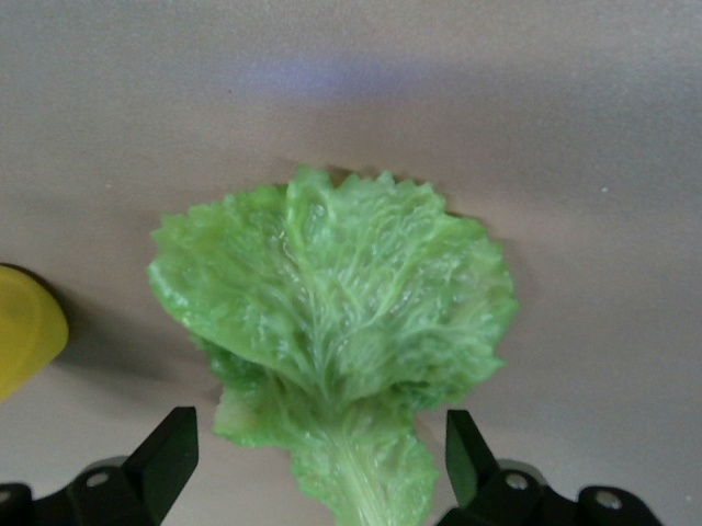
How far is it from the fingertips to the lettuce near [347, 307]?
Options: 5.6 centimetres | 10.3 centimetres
5.6 centimetres
